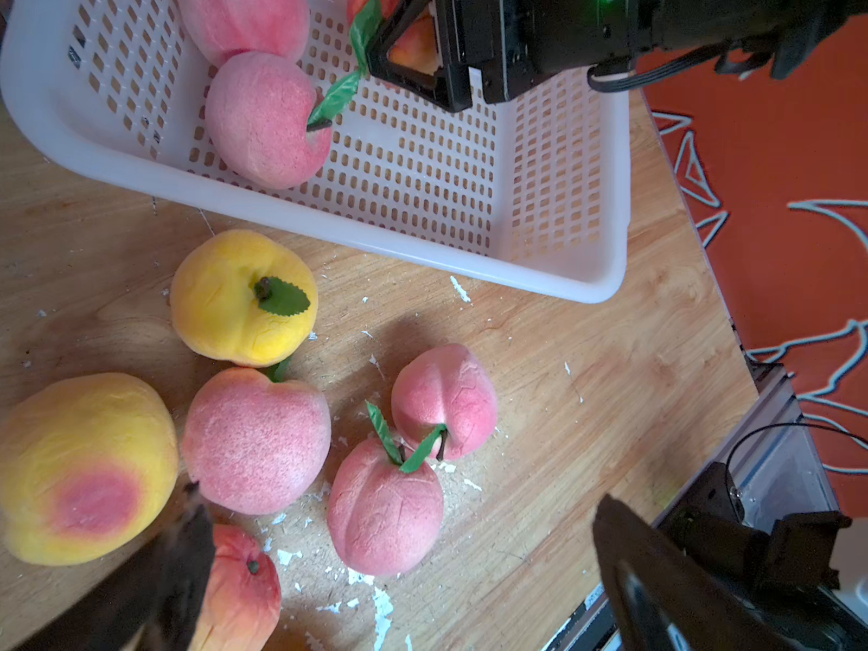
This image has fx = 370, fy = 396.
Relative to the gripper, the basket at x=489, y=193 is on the right.
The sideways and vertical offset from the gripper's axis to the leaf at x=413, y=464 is 1.3cm right and 8.8cm down.
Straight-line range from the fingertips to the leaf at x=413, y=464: 13.2cm.
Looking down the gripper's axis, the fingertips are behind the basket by 30.2cm.
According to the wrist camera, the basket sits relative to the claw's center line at 2.7cm up.
